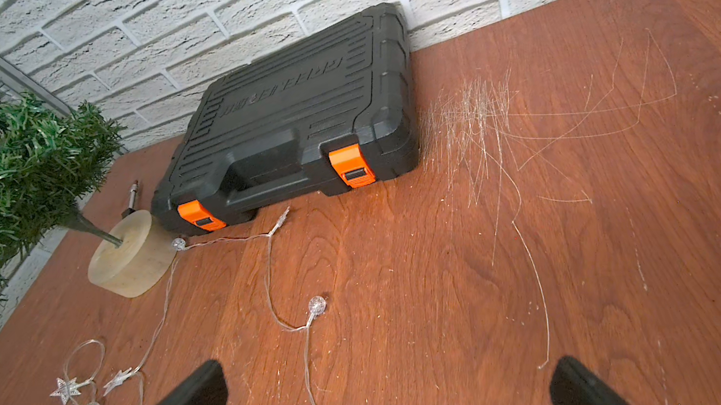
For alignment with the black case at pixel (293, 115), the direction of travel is left.
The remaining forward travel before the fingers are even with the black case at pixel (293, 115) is 13.3 in.
